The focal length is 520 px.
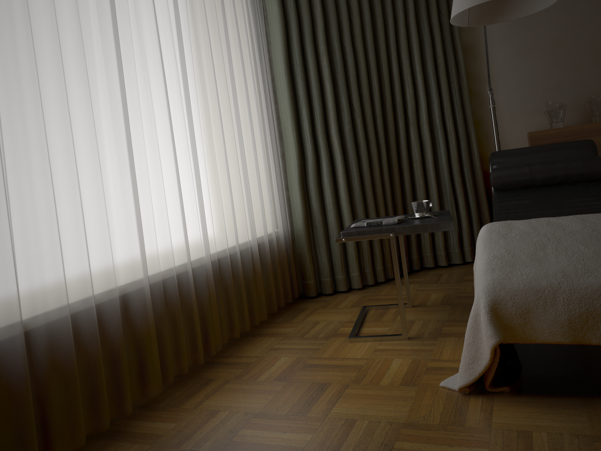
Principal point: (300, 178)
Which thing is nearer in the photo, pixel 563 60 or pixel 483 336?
pixel 483 336

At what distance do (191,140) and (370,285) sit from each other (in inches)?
68.0

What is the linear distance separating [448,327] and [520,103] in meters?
2.20

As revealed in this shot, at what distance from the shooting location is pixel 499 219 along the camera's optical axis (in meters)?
2.80

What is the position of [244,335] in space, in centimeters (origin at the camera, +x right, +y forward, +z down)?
(-30, 278, 84)

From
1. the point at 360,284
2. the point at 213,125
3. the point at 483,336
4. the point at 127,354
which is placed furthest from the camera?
the point at 360,284

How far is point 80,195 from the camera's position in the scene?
1775mm

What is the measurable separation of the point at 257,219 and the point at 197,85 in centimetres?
85

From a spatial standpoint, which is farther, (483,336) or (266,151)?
(266,151)

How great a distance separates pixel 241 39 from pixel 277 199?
39.1 inches

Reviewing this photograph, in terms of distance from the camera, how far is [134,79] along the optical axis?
214 centimetres

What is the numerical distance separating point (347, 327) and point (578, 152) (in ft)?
5.33

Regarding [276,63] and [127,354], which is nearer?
[127,354]

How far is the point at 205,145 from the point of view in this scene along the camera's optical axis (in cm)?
261

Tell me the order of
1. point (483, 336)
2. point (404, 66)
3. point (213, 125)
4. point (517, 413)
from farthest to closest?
point (404, 66)
point (213, 125)
point (483, 336)
point (517, 413)

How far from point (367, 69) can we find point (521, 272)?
7.22ft

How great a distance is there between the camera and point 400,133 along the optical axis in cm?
373

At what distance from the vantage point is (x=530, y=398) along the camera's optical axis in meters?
1.67

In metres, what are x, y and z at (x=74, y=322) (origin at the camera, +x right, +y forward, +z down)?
(-0.76, 1.75, 0.48)

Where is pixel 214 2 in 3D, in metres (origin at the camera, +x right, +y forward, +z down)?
(-0.46, 2.79, -0.95)

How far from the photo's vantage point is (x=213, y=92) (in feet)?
8.85

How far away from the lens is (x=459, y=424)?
5.14ft

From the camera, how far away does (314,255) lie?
11.3ft
